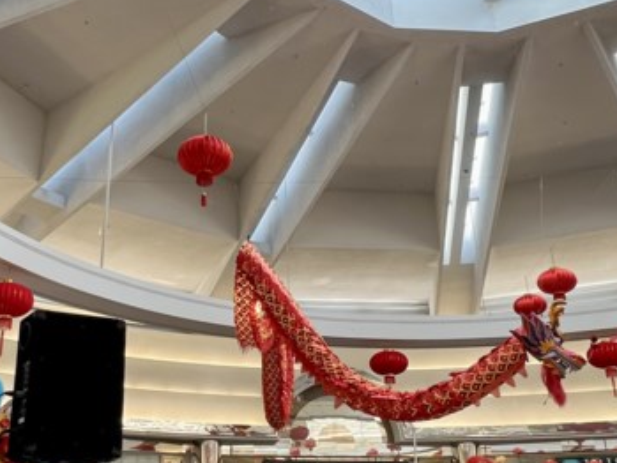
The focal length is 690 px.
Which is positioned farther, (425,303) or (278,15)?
(425,303)

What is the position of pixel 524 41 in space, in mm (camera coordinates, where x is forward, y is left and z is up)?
(10333, -2692, 2443)

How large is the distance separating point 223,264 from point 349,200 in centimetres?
320

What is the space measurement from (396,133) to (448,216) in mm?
1690

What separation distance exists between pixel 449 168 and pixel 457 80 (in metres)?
1.88

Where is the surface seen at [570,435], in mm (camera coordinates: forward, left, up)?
(18417, -6262, -5160)

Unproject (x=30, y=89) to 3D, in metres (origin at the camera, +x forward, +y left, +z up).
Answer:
(9.52, 3.99, 2.06)

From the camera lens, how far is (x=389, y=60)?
412 inches

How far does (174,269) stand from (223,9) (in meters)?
5.34

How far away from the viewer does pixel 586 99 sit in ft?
39.9

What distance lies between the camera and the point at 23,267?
823cm

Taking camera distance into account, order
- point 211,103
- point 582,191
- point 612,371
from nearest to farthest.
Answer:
point 612,371 → point 211,103 → point 582,191

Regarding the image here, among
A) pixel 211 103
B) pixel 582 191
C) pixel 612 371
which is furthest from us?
pixel 582 191

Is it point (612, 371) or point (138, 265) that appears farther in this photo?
point (138, 265)

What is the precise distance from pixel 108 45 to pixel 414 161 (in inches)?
253

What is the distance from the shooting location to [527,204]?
47.5 feet

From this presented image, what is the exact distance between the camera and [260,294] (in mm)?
5180

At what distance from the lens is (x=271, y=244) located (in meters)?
12.3

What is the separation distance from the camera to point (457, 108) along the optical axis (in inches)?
429

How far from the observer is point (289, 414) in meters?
5.44

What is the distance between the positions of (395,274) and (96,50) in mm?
7625

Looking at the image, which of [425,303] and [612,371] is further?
[425,303]

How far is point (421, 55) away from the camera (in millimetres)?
10417
